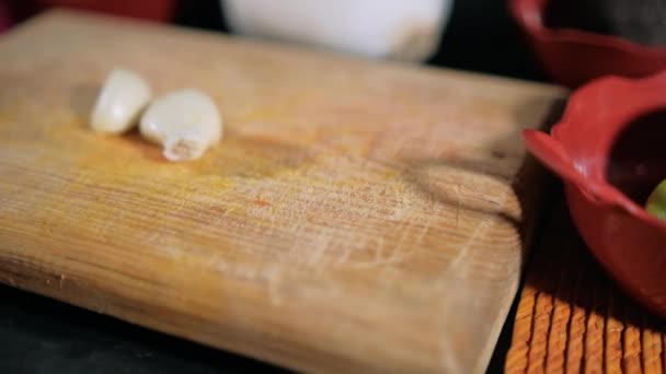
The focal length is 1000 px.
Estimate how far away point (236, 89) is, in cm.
31.2
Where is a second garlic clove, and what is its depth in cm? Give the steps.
Location: (183, 124)
Edge pixels: (139, 125), (221, 124)
Size in the image = √((221 - 139)² + (125 - 124)²) = 82 px
True size ≈ 2.3 cm
Depth = focal length × true size / size in the image = 1000 × 2.3 / 82 = 28.0 cm
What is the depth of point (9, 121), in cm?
29.7
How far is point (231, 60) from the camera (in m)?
0.329
